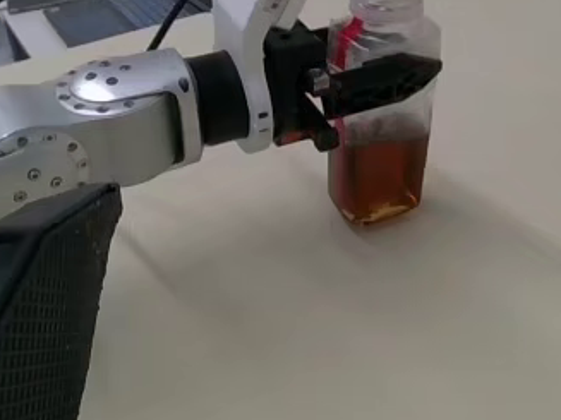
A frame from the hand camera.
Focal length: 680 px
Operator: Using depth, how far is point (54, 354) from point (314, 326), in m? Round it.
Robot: 0.30 meters
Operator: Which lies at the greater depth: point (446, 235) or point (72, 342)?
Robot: point (446, 235)
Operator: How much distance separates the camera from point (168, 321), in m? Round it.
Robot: 0.38 meters
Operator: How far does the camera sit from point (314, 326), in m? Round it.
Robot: 0.37 meters
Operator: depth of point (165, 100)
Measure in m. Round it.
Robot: 0.31 meters
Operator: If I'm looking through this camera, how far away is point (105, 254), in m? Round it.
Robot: 0.10 meters
